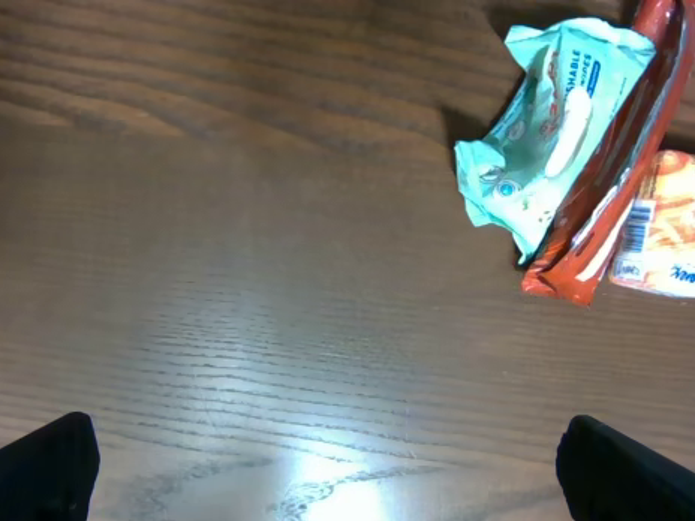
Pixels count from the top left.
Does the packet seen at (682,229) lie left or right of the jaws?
right
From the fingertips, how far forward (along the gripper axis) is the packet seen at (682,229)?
16.5 cm
